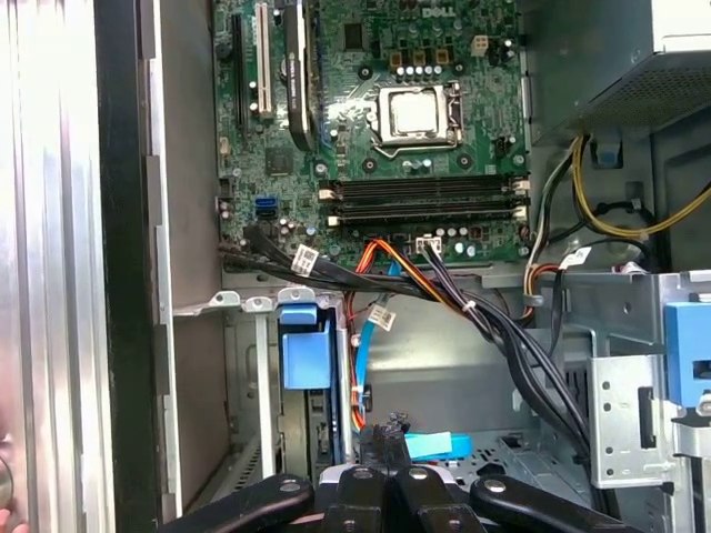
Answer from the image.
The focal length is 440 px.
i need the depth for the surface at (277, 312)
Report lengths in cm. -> Approximately 21.2 centimeters.
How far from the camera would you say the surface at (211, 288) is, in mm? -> About 319 millimeters from the camera.
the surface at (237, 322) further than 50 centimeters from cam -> No.
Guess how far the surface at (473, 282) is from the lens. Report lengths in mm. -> Estimated at 359 millimeters.
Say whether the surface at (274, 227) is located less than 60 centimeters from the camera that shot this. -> Yes.
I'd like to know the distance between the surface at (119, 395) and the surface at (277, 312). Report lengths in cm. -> About 7.7 centimeters apart.
